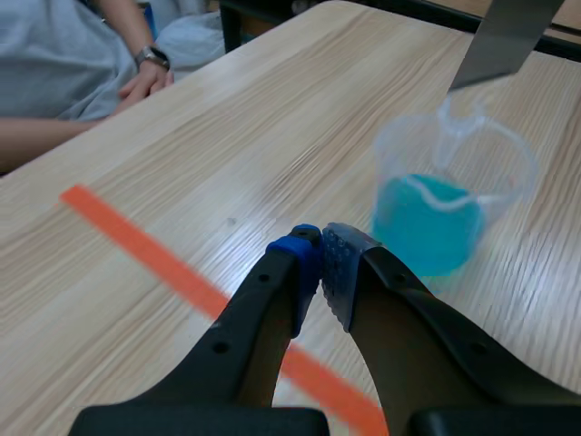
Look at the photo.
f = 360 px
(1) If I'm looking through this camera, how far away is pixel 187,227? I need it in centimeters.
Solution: Its depth is about 28.7 cm.
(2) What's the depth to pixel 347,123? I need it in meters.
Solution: Maybe 0.379 m.
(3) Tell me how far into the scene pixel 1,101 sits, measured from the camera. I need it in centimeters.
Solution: Its depth is about 51.2 cm.
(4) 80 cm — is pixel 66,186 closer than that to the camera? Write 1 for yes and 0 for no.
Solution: 1
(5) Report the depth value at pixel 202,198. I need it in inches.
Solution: Roughly 12.1 in.
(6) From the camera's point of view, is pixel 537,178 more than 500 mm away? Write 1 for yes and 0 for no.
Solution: 0
